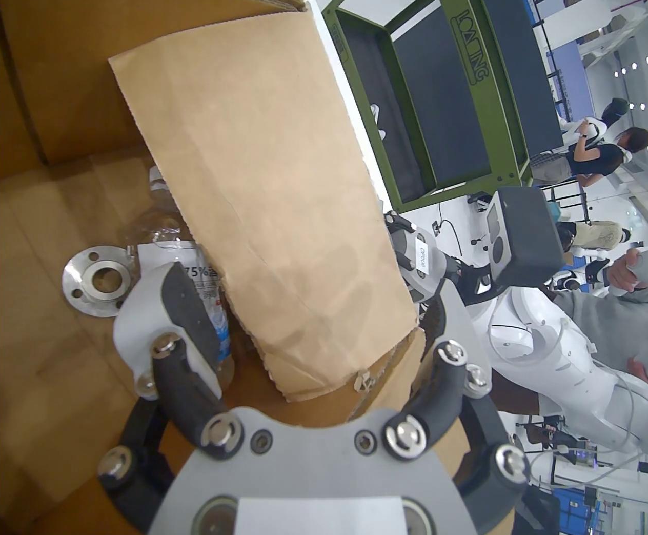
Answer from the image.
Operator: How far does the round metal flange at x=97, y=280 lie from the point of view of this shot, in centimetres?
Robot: 18.0 centimetres
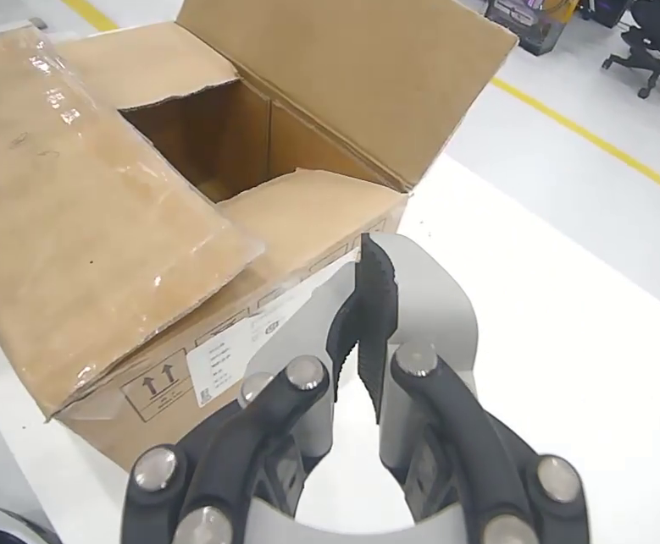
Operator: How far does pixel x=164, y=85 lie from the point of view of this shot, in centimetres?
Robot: 33.3 centimetres
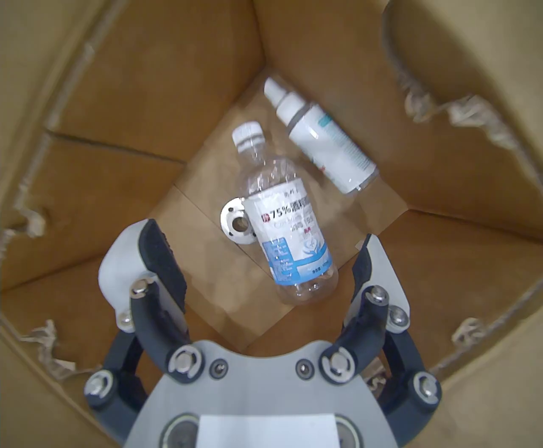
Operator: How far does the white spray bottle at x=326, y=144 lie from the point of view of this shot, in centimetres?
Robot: 18.5 centimetres
